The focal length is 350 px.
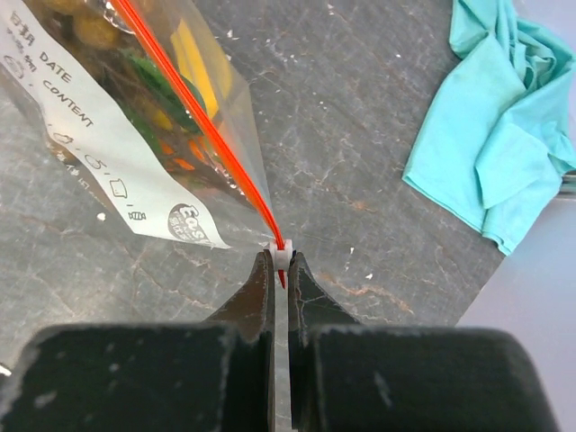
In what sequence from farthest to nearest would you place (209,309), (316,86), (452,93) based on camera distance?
(452,93), (316,86), (209,309)

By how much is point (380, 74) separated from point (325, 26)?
0.301 feet

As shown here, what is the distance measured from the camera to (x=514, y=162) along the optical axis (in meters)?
0.534

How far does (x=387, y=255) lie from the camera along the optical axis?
0.476 meters

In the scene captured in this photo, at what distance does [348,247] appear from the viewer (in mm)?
449

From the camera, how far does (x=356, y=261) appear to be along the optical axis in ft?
1.496

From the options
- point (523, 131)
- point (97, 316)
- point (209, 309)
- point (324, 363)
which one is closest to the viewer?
point (324, 363)

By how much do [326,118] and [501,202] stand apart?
1.063ft

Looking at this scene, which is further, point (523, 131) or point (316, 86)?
point (523, 131)

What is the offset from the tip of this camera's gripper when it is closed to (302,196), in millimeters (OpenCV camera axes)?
(20, -41, 266)

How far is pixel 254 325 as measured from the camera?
7.6cm

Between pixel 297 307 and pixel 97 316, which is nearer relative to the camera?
pixel 297 307

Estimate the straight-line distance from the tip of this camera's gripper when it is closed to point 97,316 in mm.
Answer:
275

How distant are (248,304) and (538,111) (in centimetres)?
60.2

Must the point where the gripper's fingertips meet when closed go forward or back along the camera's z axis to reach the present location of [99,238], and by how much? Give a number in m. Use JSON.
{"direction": "forward", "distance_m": 0.183}

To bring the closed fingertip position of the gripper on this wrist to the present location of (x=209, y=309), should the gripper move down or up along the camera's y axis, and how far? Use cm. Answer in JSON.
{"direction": "down", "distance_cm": 8.4}

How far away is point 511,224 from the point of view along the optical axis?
56.3 cm

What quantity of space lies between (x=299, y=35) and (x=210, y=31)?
101 mm

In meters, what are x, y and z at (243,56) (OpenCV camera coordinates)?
(-0.047, -0.171, 0.371)

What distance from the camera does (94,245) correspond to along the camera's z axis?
1.088 ft

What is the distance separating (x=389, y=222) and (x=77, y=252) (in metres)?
0.364

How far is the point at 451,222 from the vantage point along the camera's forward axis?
0.518 meters

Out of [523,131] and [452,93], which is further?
[523,131]

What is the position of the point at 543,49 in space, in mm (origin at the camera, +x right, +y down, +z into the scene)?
(366, -241, 499)

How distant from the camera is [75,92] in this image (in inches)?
5.64

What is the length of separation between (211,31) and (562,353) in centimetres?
58.4

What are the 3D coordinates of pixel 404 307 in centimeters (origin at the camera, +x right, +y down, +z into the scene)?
(16.6, 12.8, 49.7)
